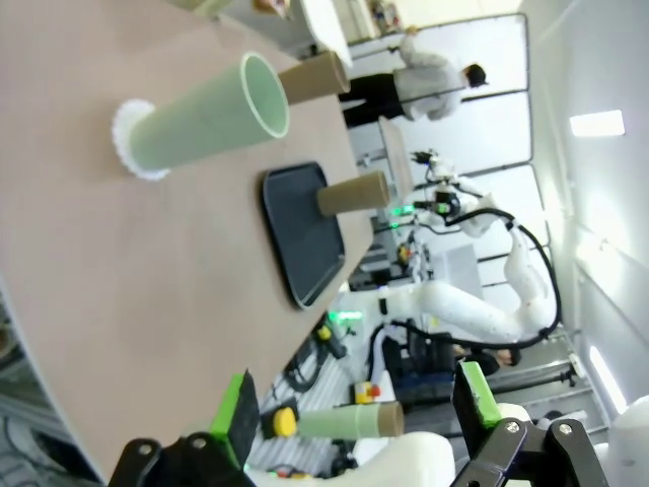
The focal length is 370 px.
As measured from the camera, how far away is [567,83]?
2.993 m

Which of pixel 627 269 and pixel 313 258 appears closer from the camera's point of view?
pixel 313 258

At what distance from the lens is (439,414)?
334.1 cm

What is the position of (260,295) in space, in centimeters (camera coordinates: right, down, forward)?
(-9.7, 7.0, 55.8)

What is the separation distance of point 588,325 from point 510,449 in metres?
4.721

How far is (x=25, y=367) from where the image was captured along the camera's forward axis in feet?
0.701

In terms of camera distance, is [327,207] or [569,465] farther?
[327,207]

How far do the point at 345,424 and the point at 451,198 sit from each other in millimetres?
768

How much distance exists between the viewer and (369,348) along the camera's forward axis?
4.586 feet

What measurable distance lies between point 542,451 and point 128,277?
0.360 metres

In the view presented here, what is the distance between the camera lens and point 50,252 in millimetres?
252

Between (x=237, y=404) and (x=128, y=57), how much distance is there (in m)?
0.428

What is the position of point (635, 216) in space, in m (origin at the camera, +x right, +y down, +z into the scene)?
(2.631, -0.280, 2.310)

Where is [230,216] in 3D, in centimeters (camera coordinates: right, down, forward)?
(-13.4, -4.8, 52.1)

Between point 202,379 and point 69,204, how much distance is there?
24.5cm

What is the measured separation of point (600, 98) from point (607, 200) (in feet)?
3.170

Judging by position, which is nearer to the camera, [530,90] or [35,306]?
[35,306]

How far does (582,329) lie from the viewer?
12.260ft

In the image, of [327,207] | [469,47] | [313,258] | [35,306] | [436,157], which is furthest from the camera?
[469,47]

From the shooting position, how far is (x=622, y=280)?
265.0 centimetres

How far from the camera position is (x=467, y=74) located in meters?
2.268

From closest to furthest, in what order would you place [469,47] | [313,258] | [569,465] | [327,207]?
[569,465] < [313,258] < [327,207] < [469,47]

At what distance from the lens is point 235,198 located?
541mm
